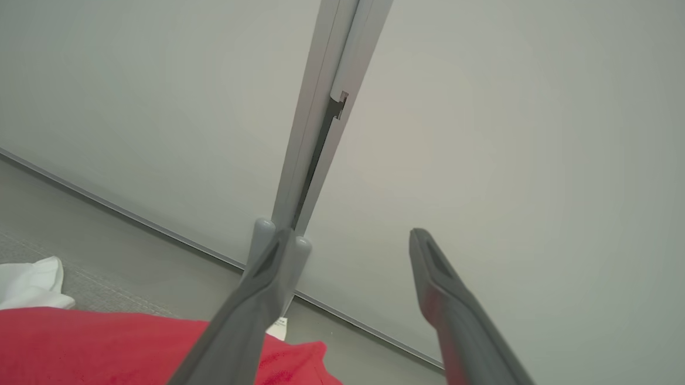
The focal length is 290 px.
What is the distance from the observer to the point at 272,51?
0.347m

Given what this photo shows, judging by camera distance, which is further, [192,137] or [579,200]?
[192,137]

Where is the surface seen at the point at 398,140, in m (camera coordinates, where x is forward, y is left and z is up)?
(0.352, -0.068, 0.063)

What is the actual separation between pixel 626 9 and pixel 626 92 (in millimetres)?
71

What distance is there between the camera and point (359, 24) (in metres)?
0.308

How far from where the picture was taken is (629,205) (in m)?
0.305

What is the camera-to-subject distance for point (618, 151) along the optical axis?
0.284 meters

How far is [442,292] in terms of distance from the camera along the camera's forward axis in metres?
0.075

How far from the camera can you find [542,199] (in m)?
0.332

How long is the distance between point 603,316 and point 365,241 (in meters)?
0.357

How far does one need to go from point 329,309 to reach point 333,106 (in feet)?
1.289

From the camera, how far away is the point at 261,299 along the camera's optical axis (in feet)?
0.245

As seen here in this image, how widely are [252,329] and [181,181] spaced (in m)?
0.515

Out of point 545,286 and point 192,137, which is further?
point 192,137

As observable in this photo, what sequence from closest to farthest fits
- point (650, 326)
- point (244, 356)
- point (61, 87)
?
1. point (244, 356)
2. point (650, 326)
3. point (61, 87)

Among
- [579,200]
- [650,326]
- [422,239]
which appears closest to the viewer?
[422,239]

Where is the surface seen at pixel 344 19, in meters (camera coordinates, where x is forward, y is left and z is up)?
(0.311, -0.002, 0.182)

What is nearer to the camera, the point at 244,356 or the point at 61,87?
the point at 244,356

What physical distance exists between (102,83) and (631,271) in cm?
79.0

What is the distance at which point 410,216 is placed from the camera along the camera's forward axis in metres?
0.400

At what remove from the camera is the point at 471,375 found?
5.6 cm

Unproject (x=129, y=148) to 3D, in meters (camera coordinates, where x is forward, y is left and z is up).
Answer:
(0.507, 0.374, 0.076)

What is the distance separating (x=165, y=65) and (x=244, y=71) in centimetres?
12.3
